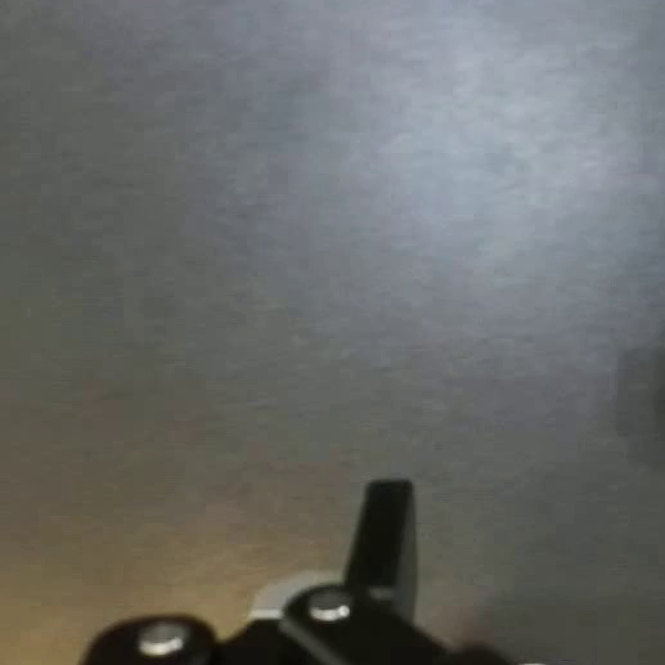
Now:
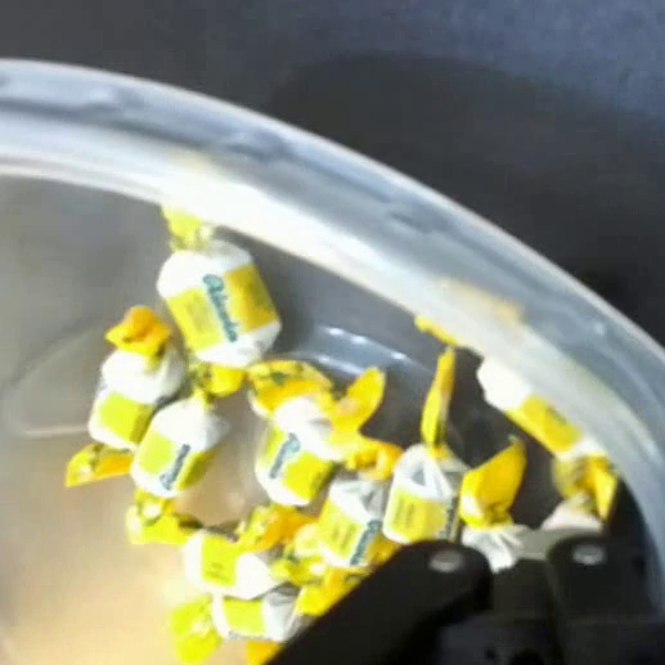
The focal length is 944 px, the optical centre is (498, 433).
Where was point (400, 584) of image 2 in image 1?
on the gripper
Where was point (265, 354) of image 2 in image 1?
out of view
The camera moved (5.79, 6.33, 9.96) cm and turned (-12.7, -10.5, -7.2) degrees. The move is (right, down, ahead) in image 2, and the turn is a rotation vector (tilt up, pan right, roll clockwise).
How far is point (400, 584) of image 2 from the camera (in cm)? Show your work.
In image 1: it moves with the camera, so can't triangulate
Estimated depth ~ 11.8 cm
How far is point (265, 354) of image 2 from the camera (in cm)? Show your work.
In image 1: out of view, so can't triangulate
Estimated depth ~ 20.3 cm
